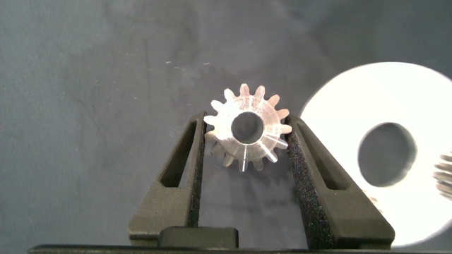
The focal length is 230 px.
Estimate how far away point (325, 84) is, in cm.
17.5
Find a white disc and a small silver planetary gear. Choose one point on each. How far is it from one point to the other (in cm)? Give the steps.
White disc: at (397, 92), depth: about 16.7 cm
Small silver planetary gear: at (247, 143), depth: about 11.2 cm
Gap in the image plane: about 12.1 cm
Depth gap = 16.7 - 11.2 = 5.5 cm
Straight-line distance = sqrt(gap in the image plane^2 + depth gap^2) = sqrt(12.1^2 + 5.5^2) = 13.3 cm
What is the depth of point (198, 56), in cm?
17.3
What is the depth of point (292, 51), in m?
0.174
